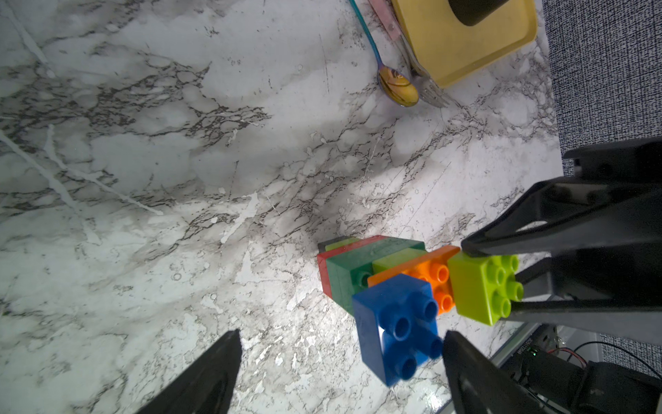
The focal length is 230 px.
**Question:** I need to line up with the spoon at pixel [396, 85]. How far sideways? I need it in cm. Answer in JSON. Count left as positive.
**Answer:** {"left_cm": -6.3}

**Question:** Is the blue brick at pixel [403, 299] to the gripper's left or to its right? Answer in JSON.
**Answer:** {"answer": "right"}

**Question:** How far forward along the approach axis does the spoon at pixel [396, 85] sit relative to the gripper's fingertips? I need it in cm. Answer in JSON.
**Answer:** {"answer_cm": 21.7}

